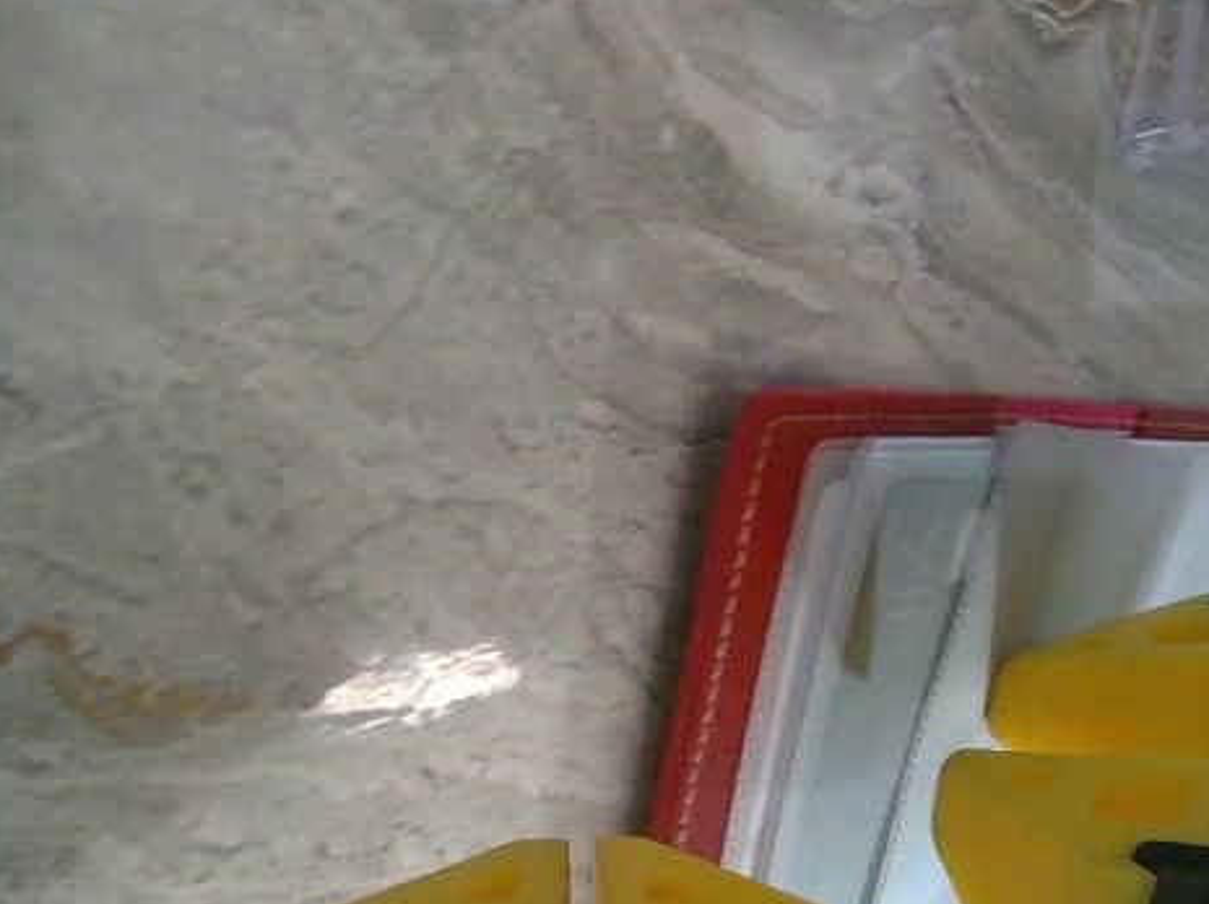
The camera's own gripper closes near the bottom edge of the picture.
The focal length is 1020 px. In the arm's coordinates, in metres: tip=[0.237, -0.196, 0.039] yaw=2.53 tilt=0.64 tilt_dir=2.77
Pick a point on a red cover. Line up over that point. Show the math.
Red cover: at (789, 424)
Spot straight below the gripper: (433, 760)
Gap right in the picture ≈ 0.046 m
Gap up in the picture ≈ 0.034 m
Picture right, in the arm's axes = (cos(yaw), sin(yaw)) = (cos(2.53), sin(2.53)) = (-0.819, 0.574)
Picture up, in the arm's axes = (-sin(yaw), cos(yaw)) = (-0.574, -0.819)
Move = gap right · picture right + gap up · picture up = 0.046 · (-0.819, 0.574) + 0.034 · (-0.574, -0.819) = (-0.057, -0.001) m
Target = tip + move = (0.237, -0.196) + (-0.057, -0.001) = (0.180, -0.197) m
Length of the move = √((-0.057)² + (-0.001)²) = 0.057 m
Lined up already (within 0.02 m)? 0.057 ≥ 0.02, so no
